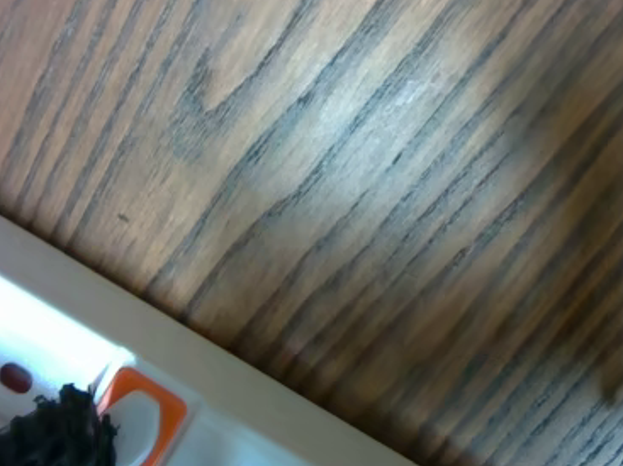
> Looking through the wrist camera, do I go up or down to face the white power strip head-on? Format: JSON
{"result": "up"}
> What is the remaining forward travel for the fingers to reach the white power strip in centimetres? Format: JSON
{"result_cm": 1.6}
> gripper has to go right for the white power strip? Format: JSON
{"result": false}
